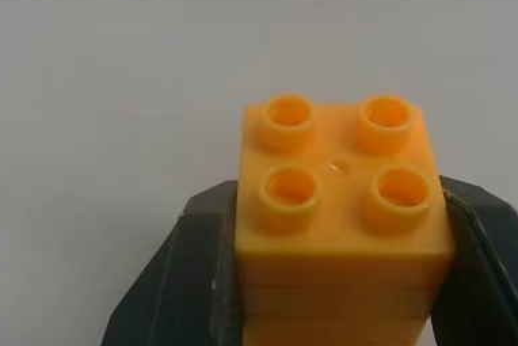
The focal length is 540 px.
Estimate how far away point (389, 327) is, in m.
0.088
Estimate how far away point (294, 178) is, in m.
0.079
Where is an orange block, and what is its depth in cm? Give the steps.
Pixel: (339, 236)
Edges: (236, 230), (449, 230)
Apparent size = 449 - 236 = 213 px
Real size ≈ 3.0 cm
Depth = focal length * real size / apparent size = 540 * 3.0 / 213 = 7.6 cm
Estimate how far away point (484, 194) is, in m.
0.079
